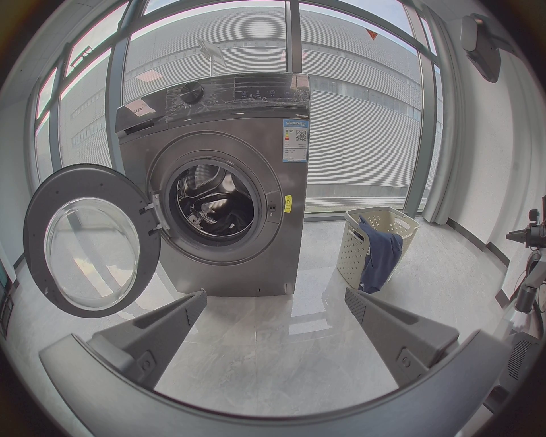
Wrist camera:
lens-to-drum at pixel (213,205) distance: 74.5 cm
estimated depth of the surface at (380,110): 95.1 cm
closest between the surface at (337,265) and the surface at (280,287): the surface at (280,287)
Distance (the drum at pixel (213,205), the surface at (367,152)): 135.3 cm
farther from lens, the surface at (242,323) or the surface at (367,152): the surface at (367,152)
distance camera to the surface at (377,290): 50.4 cm
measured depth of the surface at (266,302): 63.6 cm
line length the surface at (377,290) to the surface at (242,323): 58.9 cm
